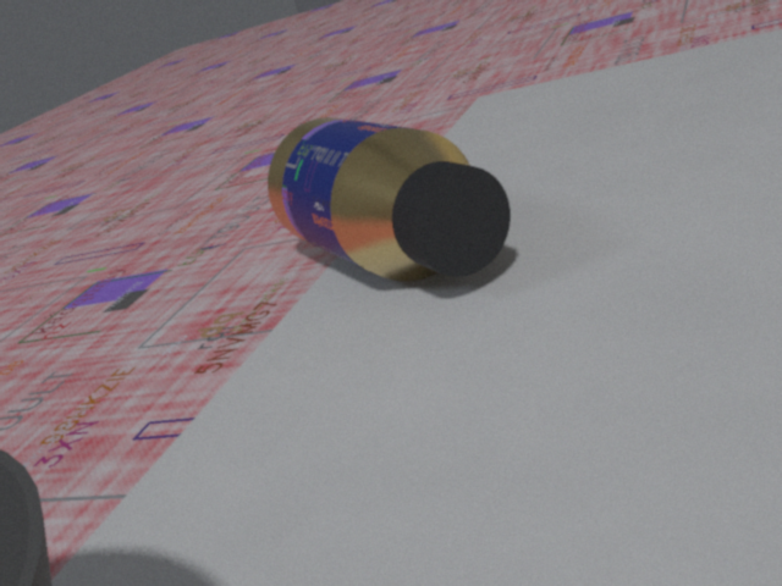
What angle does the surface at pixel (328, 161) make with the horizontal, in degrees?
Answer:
37
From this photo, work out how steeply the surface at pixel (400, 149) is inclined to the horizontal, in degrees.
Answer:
27
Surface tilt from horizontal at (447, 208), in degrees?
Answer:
90
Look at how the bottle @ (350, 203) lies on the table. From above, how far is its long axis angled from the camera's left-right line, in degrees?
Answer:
62
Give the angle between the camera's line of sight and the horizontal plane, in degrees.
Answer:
22
